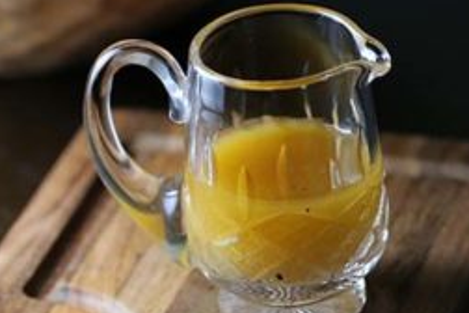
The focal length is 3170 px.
Need depth of the glass pitcher at (x=263, y=164) from the camera. In metres, please. Digits only.
=> 0.96
Need depth of the pitcher handle from the camera. In metres, please. Digits only.
=> 1.01
Need depth of the orange liquid in pitcher at (x=283, y=202) from the camera. In metres, please. Digits only.
=> 0.95
How long do you think the pitcher handle is in metres? Digits only.
=> 0.07
The orange liquid in pitcher at (x=283, y=202) width in metres? Digits only.
=> 0.06
Judging by the image, how wide do you think the pitcher handle is in metres? Digits only.
=> 0.03
